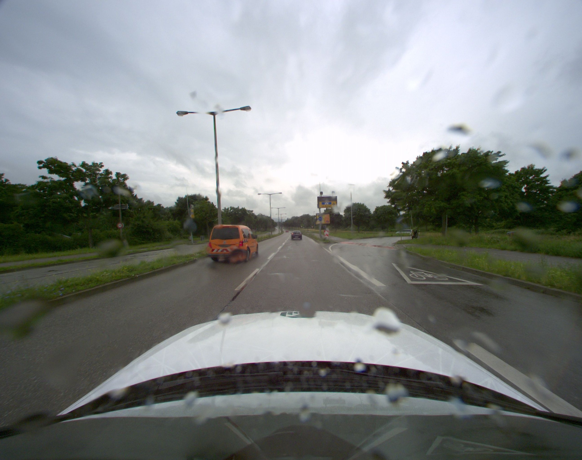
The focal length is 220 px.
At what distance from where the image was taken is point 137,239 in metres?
37.6

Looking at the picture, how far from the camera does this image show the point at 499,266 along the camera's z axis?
716 centimetres

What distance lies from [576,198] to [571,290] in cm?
5052

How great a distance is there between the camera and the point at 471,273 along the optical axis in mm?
7579

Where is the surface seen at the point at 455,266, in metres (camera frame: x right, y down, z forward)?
(6.46, 1.48, 8.78)

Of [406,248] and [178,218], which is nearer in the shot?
[406,248]

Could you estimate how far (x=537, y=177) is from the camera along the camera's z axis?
3501 centimetres

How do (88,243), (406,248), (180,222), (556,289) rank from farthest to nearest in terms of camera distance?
(180,222) → (88,243) → (406,248) → (556,289)

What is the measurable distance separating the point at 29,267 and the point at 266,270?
43.7 feet

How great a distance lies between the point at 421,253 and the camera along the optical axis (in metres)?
12.8

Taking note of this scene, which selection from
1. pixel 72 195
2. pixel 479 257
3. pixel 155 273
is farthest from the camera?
pixel 72 195

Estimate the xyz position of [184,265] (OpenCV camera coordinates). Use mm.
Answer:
(-4873, 1582, 9545)

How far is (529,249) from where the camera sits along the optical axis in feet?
38.2

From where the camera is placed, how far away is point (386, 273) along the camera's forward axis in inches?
295

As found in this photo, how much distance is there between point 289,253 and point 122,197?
2803 cm

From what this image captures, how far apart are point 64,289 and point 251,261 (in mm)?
6501

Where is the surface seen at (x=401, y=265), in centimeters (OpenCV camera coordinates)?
(455, 155, 930)

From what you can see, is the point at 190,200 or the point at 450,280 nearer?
the point at 450,280

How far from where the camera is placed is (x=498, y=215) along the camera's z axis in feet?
106

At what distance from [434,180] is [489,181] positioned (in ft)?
22.5

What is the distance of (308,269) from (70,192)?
1457 inches

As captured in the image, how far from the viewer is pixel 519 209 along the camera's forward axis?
102 ft

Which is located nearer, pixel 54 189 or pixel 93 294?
pixel 93 294
